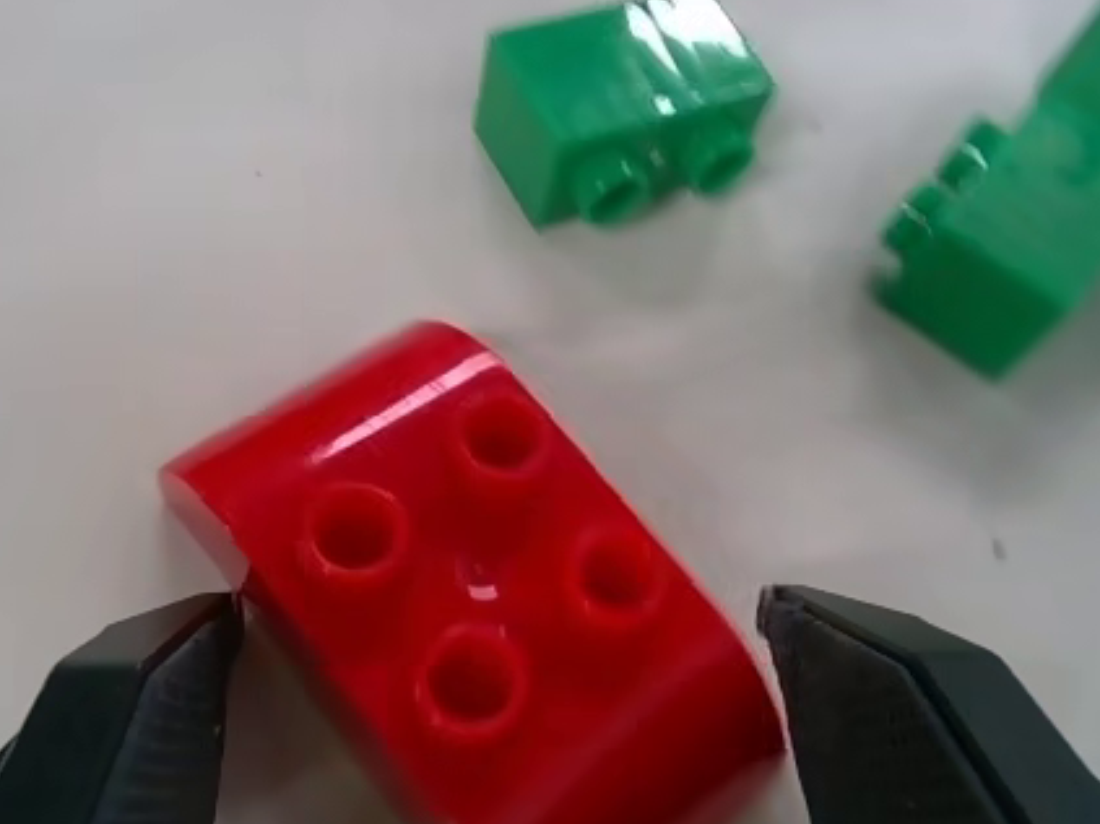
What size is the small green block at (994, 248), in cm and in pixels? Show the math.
Actual size ≈ 3.3 cm
Opposite edges: (929, 333), (1091, 124)
Size in the image = √((1091 − 929)² + (333 − 124)²) = 264 px
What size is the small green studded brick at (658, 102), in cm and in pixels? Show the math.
Actual size ≈ 3.7 cm
Opposite edges: (485, 145), (768, 76)
Size in the image = √((768 − 485)² + (145 − 76)²) = 291 px
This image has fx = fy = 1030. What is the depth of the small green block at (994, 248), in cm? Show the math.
Depth = focal length × actual size / size in the image = 1030 × 3.3 / 264 = 12.9 cm
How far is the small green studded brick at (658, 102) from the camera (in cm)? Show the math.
Depth = focal length × actual size / size in the image = 1030 × 3.7 / 291 = 13.1 cm
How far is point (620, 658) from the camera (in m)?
0.090
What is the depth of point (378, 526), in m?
0.092
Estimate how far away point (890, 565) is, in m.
0.125
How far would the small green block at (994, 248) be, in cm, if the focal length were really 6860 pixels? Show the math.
Depth = focal length × actual size / size in the image = 6860 × 3.3 / 264 = 85.8 cm
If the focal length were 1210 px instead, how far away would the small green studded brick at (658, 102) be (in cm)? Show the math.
Depth = focal length × actual size / size in the image = 1210 × 3.7 / 291 = 15.4 cm
